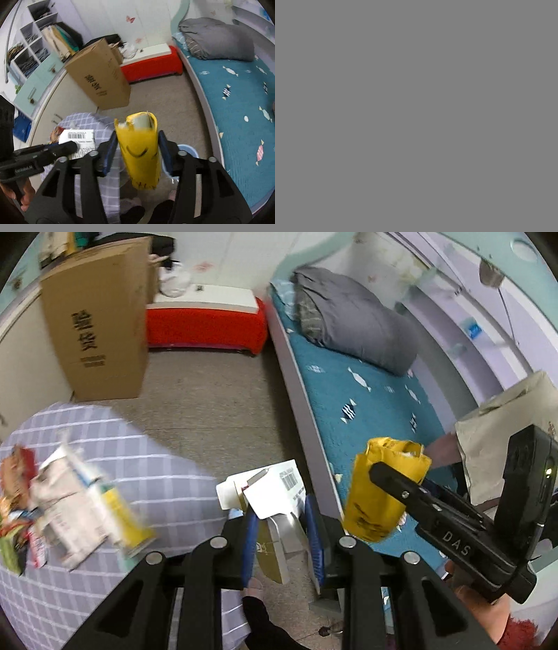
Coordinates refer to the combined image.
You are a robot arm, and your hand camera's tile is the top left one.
is the crumpled yellow bag at (139, 151) behind pixel (127, 41) depth-wise
Answer yes or no.
No

Which has the lower depth value, pixel (202, 153) or pixel (114, 31)?
pixel (202, 153)

How far is the crumpled yellow bag at (139, 151) away from pixel (127, 41) (mm)? Just the number.
1595

Which is farther out, pixel (121, 156) or pixel (180, 80)?
pixel (180, 80)

Distance of pixel (55, 97) from the lens (mm)? Just the number.
792

Between pixel (123, 120) and pixel (180, 80), how far is it (mm)? Just the number.
905

camera to pixel (123, 120) distance pls
Answer in mm. Just the number.
1257

How far does pixel (202, 153) sit from pixel (114, 31) (mm)? Just the number.
1777

